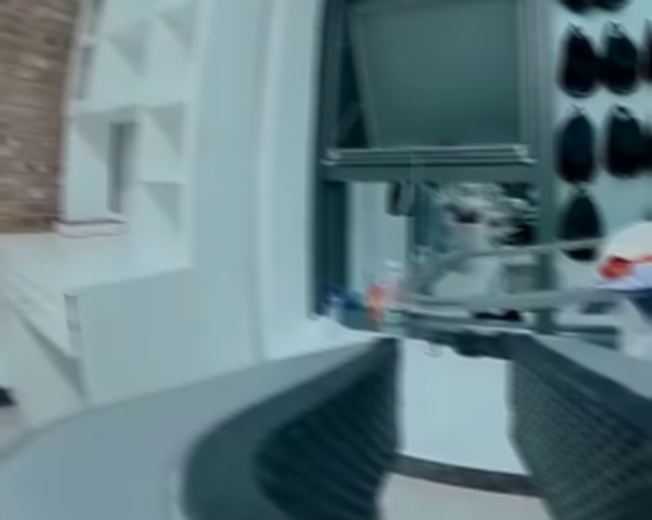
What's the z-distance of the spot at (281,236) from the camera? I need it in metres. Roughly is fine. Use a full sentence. Looking through the camera, the spot at (281,236) is about 1.5 meters away.
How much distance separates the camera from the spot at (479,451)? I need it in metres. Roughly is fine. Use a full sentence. Judging by eye, the spot at (479,451) is 1.1 meters from the camera.
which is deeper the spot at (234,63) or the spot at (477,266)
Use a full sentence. Between the spot at (234,63) and the spot at (477,266), the greater distance from the camera belongs to the spot at (477,266).
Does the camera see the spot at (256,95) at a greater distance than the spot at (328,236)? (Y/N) N
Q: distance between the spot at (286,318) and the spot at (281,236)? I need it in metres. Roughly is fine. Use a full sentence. The 3D distance between the spot at (286,318) and the spot at (281,236) comes to 0.3 meters.
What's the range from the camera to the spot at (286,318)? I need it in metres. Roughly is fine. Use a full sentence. In camera coordinates, the spot at (286,318) has a depth of 1.6 meters.
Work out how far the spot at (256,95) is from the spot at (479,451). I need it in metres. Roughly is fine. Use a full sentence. The straight-line distance between the spot at (256,95) and the spot at (479,451) is 1.4 meters.
